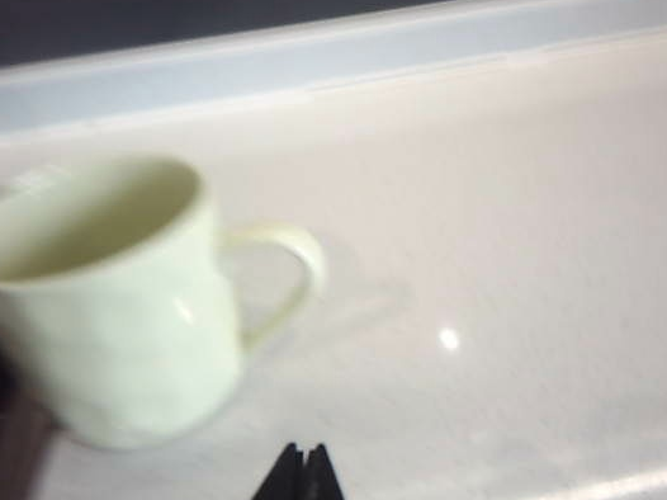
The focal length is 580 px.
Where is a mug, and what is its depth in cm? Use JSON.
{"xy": [94, 297], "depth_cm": 18.7}
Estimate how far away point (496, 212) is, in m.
0.341
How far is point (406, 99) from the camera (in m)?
0.499
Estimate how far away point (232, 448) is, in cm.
22.1
